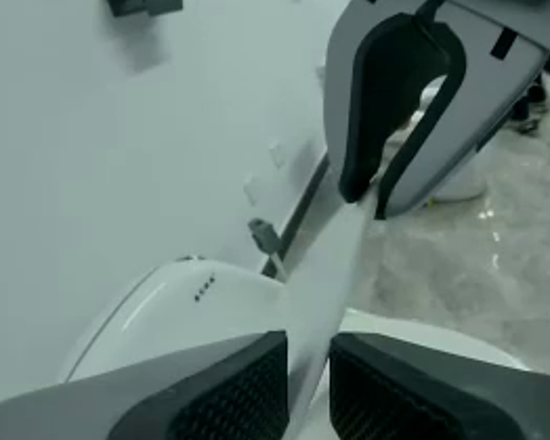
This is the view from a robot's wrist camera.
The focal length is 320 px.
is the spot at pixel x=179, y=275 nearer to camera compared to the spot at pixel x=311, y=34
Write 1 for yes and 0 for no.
1

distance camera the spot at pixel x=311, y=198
around 63.6 in

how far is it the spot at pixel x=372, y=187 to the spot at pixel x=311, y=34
around 73.8 in

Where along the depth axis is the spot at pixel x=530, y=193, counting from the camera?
around 43.3 in

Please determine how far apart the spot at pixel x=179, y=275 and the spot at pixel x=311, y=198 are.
around 48.3 in

